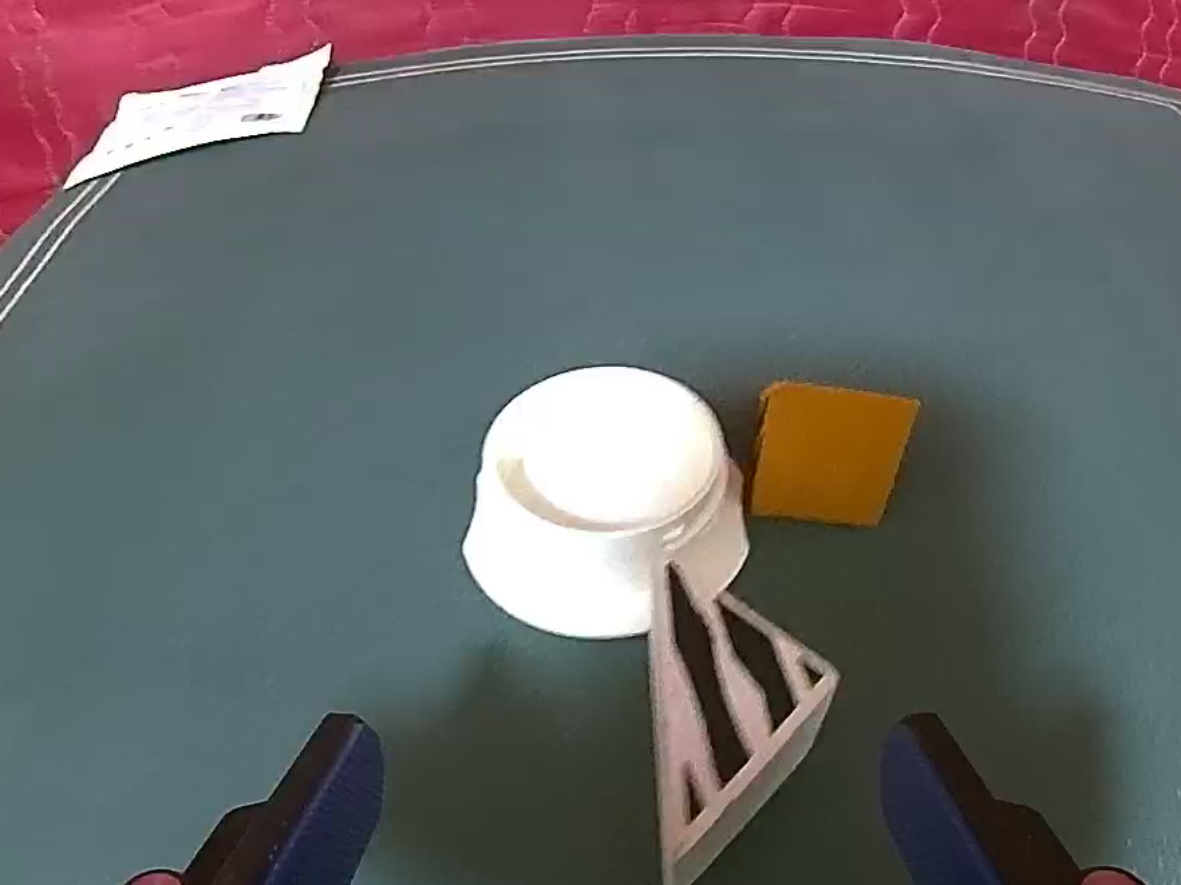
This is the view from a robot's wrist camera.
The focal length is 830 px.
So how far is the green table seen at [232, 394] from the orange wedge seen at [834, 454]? 0.173 m.
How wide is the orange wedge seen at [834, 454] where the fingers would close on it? 0.033 m.
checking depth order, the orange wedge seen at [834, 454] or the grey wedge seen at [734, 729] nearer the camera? The grey wedge.
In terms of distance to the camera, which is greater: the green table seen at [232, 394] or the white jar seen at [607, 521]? The green table.
